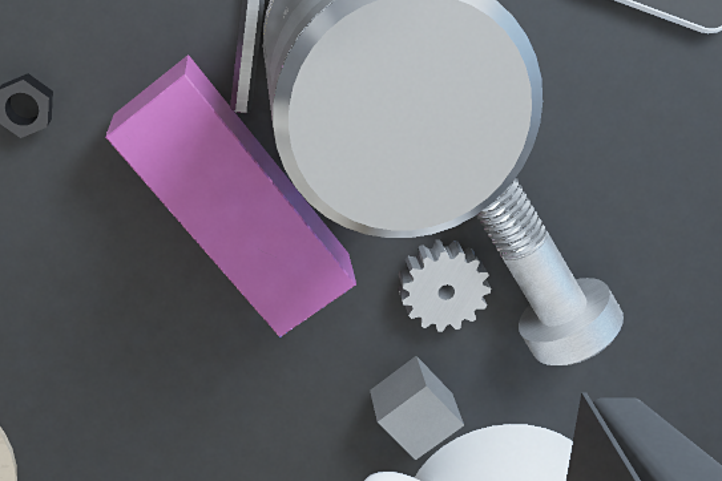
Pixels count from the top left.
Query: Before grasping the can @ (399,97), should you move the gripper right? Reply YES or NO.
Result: YES
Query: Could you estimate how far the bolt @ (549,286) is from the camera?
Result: 15 inches
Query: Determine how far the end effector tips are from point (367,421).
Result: 13 inches
